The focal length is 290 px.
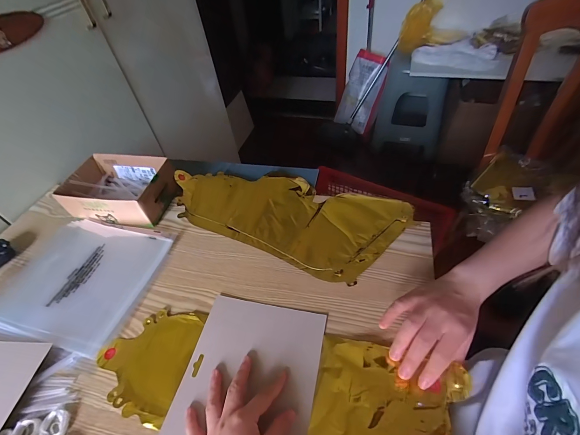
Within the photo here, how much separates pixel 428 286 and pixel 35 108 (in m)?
0.903

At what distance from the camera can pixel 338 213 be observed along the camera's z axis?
20.81 inches

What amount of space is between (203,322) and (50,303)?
0.254m

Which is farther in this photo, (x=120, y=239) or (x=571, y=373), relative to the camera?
(x=120, y=239)

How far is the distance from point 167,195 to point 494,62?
1890 mm

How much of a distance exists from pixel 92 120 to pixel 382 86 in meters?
1.810

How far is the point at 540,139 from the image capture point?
2.725 feet

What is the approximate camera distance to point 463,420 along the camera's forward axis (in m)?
0.369

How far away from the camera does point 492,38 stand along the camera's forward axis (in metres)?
1.857

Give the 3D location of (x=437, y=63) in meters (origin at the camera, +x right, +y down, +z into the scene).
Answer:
(0.840, -0.872, 1.668)

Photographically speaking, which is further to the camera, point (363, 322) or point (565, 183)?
point (565, 183)

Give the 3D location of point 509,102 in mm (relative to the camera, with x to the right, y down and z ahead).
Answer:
(626, -327, 838)

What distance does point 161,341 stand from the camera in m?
0.407

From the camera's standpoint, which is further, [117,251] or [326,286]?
[117,251]

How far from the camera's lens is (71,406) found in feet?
1.188

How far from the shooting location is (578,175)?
0.834 metres

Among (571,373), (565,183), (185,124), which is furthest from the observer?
(185,124)

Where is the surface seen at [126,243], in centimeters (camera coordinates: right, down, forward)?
(-29.1, 4.6, 52.4)

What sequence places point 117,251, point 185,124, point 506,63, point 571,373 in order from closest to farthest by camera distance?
1. point 571,373
2. point 117,251
3. point 185,124
4. point 506,63

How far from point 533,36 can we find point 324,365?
93.3 centimetres

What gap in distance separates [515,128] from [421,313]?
1.887 m

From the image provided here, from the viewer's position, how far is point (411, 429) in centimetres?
31.2

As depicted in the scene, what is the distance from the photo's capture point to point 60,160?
2.521 ft
